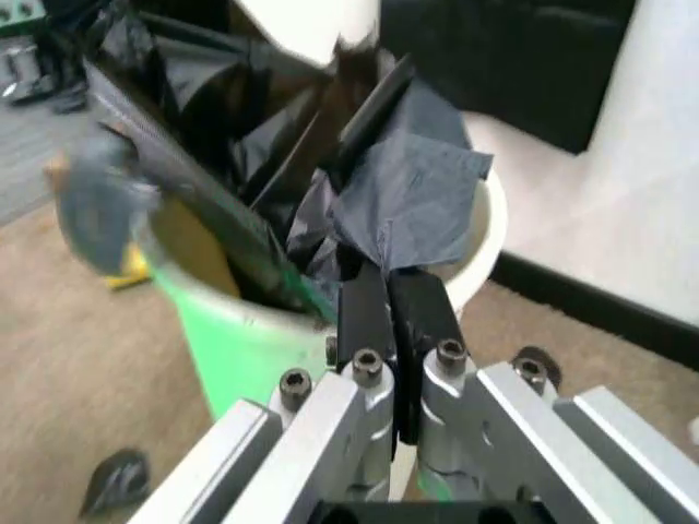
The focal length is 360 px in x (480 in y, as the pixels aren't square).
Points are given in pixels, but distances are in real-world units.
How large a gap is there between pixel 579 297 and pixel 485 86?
0.294 meters

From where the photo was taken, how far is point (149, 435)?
423mm

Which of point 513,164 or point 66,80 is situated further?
point 66,80

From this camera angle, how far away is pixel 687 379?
1.663 feet

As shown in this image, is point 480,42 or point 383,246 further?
point 480,42

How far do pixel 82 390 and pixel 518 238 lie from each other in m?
0.652

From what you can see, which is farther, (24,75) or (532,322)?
(24,75)

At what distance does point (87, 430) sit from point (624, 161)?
725 millimetres

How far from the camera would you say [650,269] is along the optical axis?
1.636ft

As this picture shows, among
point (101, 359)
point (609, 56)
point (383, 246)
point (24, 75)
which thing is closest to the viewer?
point (383, 246)

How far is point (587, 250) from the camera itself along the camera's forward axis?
1.744ft

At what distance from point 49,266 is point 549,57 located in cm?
79.7

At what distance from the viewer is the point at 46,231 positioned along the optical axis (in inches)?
26.06

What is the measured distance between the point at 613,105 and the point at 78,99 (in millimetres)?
1260

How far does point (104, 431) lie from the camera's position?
1.385 feet

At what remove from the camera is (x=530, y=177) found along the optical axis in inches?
20.90

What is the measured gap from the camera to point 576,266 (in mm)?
549

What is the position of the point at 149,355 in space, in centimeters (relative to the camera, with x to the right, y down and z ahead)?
(-27.5, 9.4, 49.6)

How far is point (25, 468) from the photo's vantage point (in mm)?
393

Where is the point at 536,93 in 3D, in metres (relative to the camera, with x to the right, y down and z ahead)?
(0.247, -0.167, 0.455)

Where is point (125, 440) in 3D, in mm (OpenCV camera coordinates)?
(-260, 154, 416)

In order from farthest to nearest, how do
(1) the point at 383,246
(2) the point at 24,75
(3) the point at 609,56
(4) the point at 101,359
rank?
(2) the point at 24,75, (4) the point at 101,359, (3) the point at 609,56, (1) the point at 383,246

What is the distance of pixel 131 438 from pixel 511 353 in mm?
516
